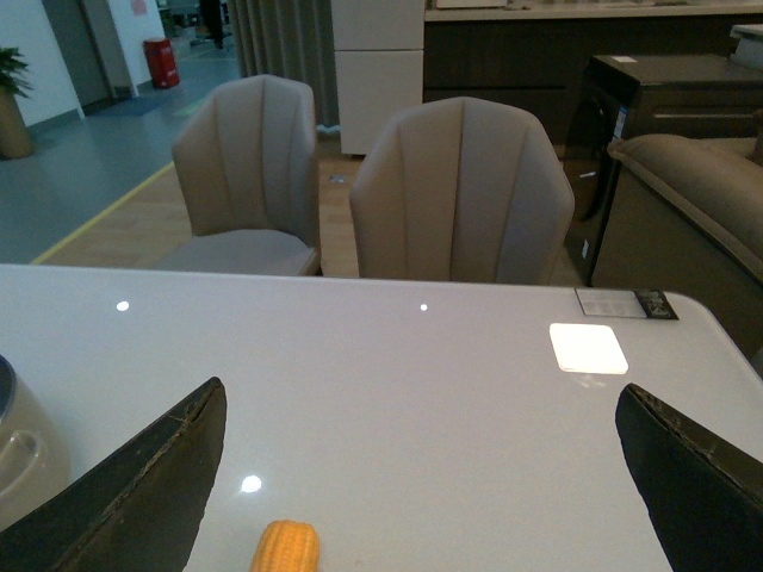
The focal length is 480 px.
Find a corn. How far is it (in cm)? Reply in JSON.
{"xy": [286, 548], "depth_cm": 37.0}
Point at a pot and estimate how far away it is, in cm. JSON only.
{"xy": [18, 464], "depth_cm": 37.7}
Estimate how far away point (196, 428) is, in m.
0.08
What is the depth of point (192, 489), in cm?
8.4
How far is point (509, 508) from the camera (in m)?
0.46
